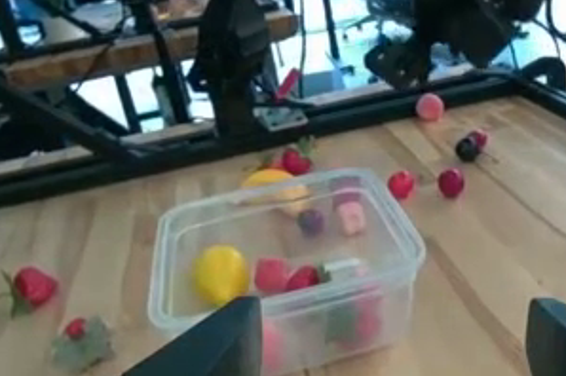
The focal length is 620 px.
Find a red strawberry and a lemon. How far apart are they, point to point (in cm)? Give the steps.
Red strawberry: pixel (33, 285), depth: about 51.4 cm
Lemon: pixel (223, 270), depth: about 45.2 cm
Difference in the image plane: about 17.3 cm
Depth difference = 51.4 - 45.2 = 6.2 cm
Total distance = sqrt(difference in the image plane^2 + depth difference^2) = sqrt(17.3^2 + 6.2^2) = 18.4 cm
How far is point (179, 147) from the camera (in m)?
0.757
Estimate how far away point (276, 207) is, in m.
0.530
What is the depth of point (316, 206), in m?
0.536
